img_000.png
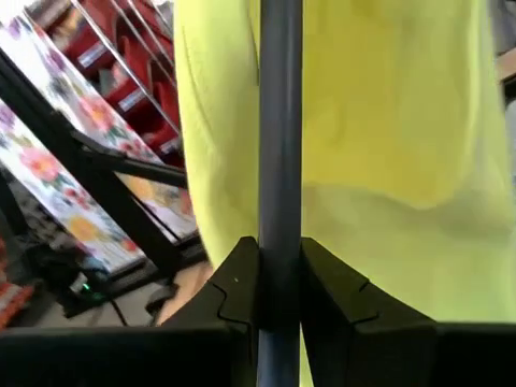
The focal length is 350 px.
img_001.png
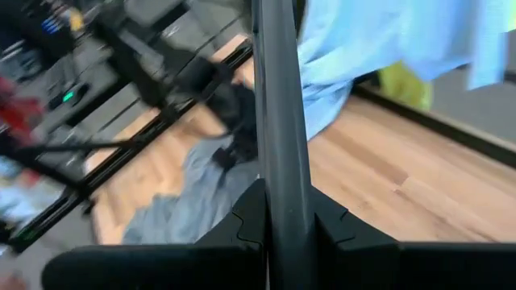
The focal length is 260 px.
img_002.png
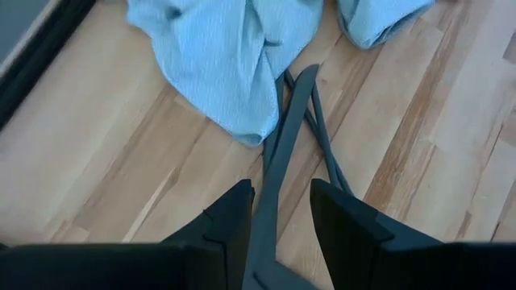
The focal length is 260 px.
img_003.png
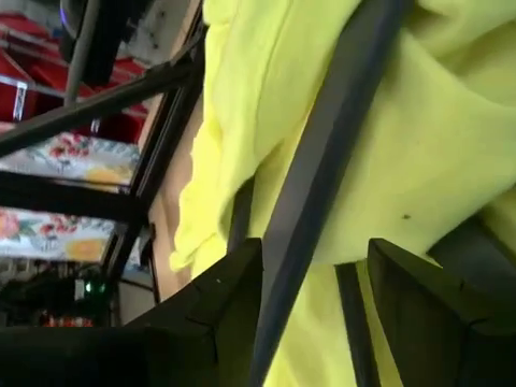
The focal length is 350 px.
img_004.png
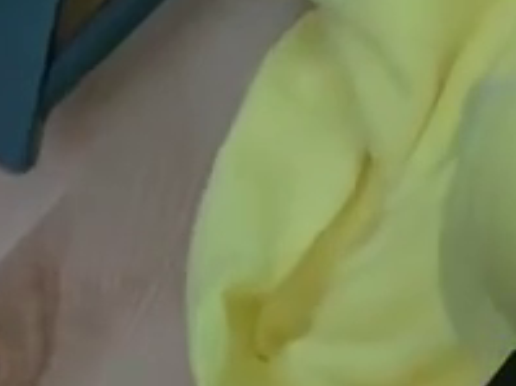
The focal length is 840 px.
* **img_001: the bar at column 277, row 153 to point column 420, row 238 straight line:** 44cm
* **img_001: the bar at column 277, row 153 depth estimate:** 8cm
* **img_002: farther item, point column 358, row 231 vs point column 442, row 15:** Point column 442, row 15
